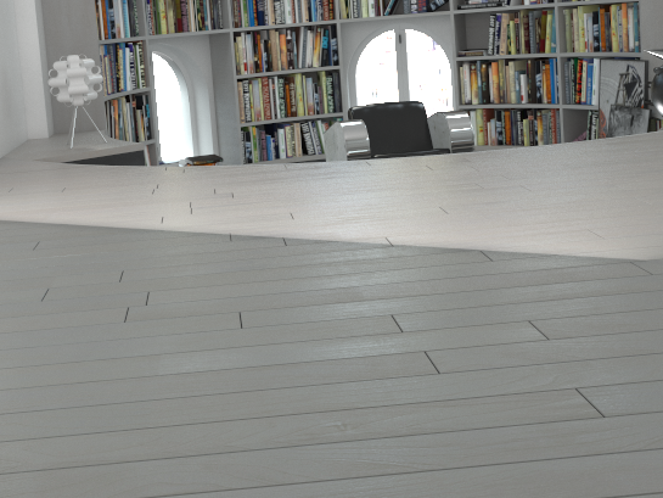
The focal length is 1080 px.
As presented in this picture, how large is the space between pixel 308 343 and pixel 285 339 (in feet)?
0.21

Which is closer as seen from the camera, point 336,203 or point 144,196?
point 336,203

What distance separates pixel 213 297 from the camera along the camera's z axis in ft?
8.42

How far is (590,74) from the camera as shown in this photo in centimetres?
803

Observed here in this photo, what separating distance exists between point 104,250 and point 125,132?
462cm

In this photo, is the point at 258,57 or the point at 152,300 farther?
the point at 258,57

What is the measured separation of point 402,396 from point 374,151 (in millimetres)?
5315

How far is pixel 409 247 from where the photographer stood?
2958 mm

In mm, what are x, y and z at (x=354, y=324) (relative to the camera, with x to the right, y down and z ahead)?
(47, 155, 2283)

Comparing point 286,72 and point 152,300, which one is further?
point 286,72

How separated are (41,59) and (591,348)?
212 inches

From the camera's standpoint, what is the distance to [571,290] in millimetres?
2441

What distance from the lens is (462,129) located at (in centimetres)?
679

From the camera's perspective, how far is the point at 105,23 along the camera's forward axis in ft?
24.0

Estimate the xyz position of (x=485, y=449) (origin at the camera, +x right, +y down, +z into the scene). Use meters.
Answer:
(0.22, 0.29, 1.62)

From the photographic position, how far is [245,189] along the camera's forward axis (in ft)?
13.6

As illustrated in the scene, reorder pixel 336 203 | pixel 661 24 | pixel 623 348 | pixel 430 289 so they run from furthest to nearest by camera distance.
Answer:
pixel 661 24 → pixel 336 203 → pixel 430 289 → pixel 623 348

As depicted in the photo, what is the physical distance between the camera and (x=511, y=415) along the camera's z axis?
1747 mm

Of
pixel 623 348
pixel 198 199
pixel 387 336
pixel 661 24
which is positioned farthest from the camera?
pixel 661 24

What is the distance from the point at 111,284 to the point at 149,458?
116cm

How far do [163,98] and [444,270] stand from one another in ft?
89.2

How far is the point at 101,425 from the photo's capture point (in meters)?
1.80

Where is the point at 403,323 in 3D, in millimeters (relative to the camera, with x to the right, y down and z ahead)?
(146, 151, 2269)
